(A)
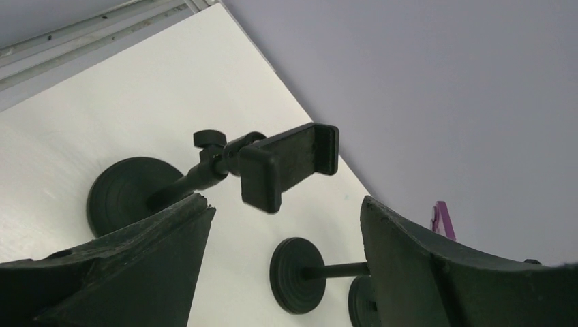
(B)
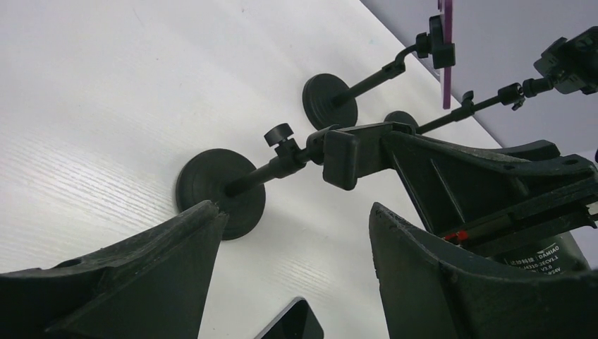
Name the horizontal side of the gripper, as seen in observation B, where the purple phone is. right
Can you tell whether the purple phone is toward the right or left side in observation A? right
